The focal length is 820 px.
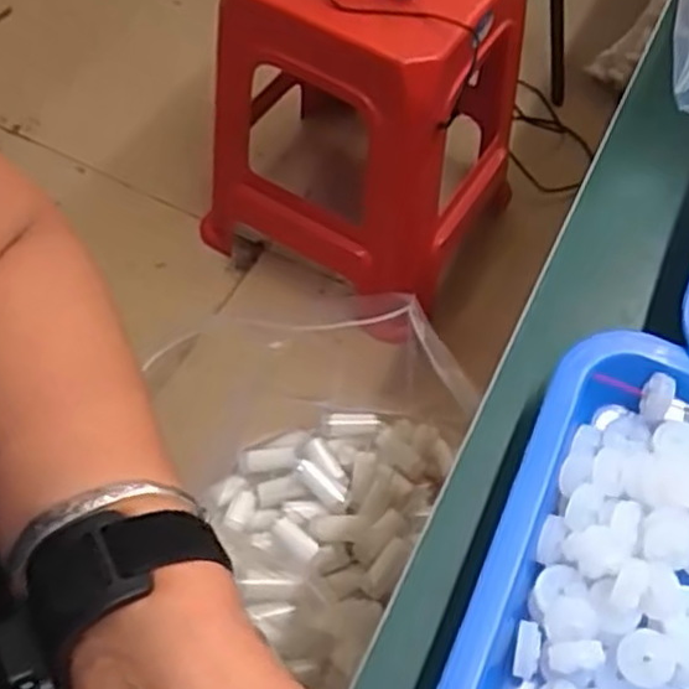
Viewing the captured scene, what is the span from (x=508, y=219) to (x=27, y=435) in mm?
1192

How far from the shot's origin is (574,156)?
1511 millimetres

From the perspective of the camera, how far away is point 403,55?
893 millimetres

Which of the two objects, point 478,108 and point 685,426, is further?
point 478,108

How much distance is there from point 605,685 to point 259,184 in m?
0.93

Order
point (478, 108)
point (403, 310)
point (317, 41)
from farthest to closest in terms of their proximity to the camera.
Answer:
point (478, 108)
point (317, 41)
point (403, 310)

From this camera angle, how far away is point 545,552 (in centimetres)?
33.6

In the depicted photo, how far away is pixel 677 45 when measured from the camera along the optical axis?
16.95 inches

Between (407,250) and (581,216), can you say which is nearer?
(581,216)

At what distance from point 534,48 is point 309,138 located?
0.46 meters

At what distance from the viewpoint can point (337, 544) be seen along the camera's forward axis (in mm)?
664

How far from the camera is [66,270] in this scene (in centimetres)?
33.6

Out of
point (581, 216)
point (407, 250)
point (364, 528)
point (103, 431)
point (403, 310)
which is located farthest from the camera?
point (407, 250)

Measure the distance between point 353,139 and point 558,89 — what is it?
1.401ft

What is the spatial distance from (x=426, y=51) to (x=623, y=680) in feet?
2.37

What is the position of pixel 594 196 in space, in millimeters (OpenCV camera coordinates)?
(139, -83, 449)

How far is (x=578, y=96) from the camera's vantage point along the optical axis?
5.040 feet

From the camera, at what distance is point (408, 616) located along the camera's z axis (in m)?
0.34

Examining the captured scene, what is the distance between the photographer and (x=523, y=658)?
31.7cm

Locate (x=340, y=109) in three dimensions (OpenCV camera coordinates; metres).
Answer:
(-0.007, -0.413, 1.432)

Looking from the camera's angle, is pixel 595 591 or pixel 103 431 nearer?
pixel 103 431

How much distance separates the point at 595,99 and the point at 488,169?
44.0cm

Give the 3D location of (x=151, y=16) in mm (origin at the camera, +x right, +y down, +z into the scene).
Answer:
(-392, -670, 1674)
